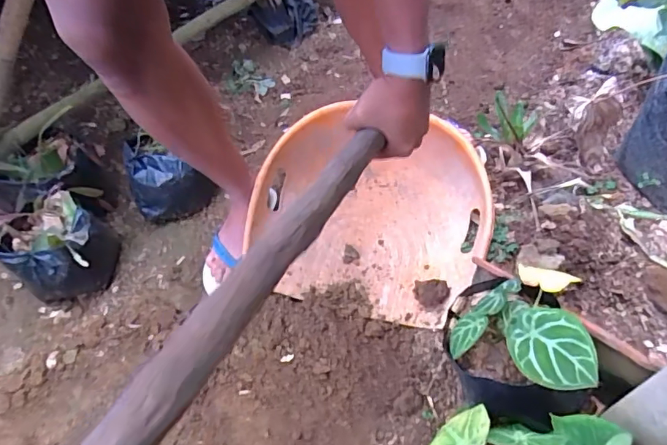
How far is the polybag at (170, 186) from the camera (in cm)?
93.9
